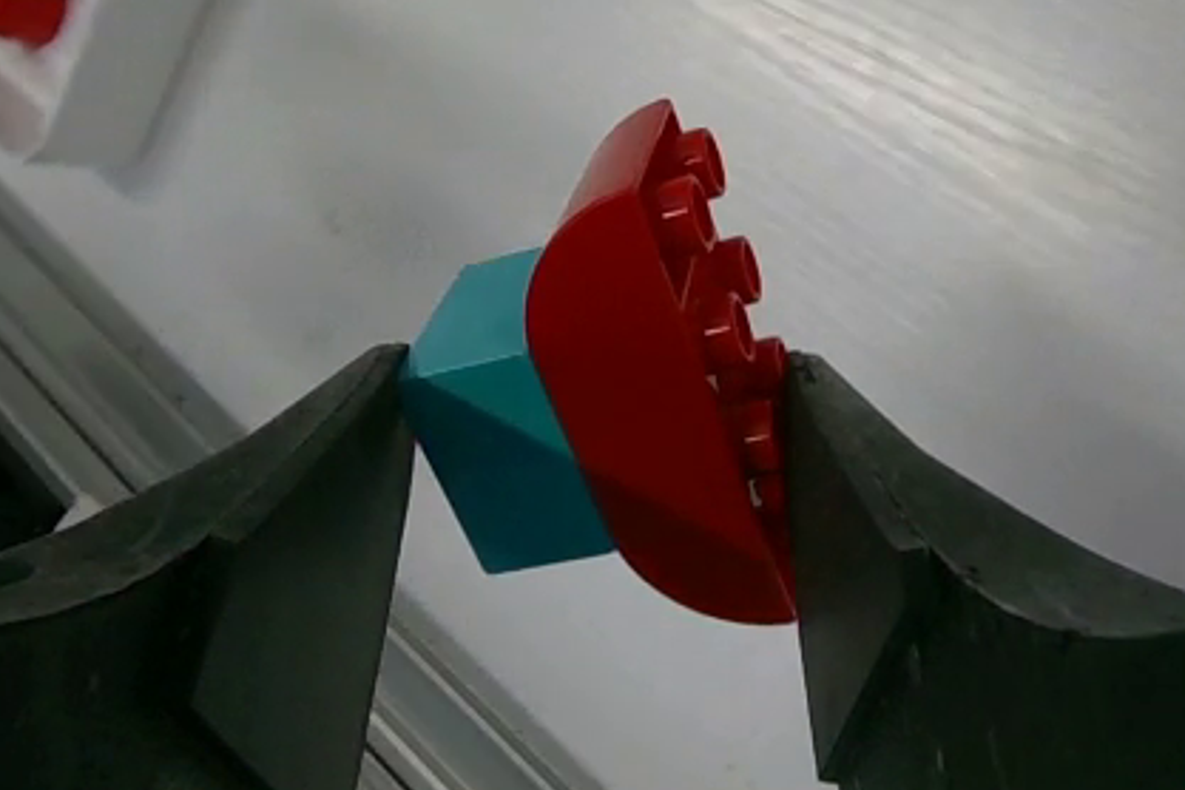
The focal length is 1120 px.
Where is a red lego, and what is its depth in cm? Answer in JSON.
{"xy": [660, 382], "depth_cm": 12.9}
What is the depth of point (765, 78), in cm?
31.3
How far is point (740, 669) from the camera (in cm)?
30.9
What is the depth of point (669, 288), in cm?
12.5
